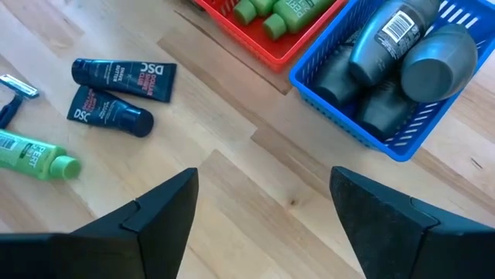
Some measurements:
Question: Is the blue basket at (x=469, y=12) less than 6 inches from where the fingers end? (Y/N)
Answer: N

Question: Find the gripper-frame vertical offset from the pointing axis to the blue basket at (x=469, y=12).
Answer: up: 3.2 inches

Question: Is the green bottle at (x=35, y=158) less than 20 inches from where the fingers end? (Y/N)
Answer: Y

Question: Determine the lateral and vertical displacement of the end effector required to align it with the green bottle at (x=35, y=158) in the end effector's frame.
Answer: left: 8.8 inches / down: 1.9 inches

